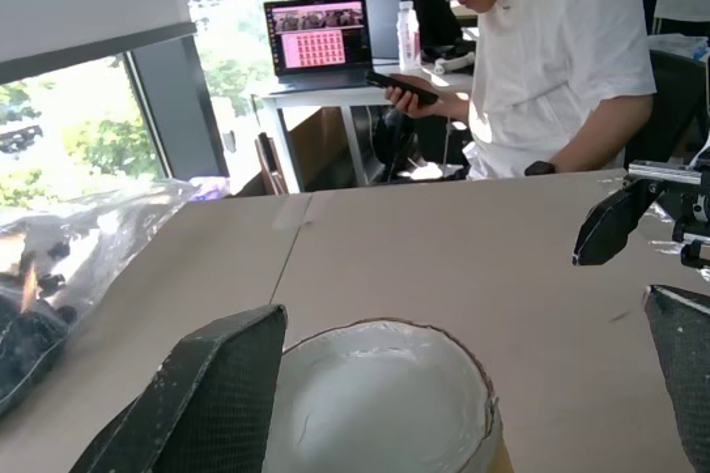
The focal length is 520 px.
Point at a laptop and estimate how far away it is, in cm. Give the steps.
Location: (321, 46)
Edge pixels: (272, 48), (368, 39)
Span in the image = sqrt((368 - 272)**2 + (48 - 39)**2) = 96 px
Physical span ~ 27.1 cm
Depth = focal length * physical span / span in the image = 520 * 27.1 / 96 = 146.8 cm
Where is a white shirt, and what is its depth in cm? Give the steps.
Location: (562, 38)
Edge pixels: (475, 75), (651, 75)
Span in the image = 651 - 475 = 176 px
Physical span ~ 33.8 cm
Depth = focal length * physical span / span in the image = 520 * 33.8 / 176 = 99.9 cm
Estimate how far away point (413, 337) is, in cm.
11.6
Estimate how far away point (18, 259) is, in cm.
40.5
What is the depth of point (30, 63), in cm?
81.4
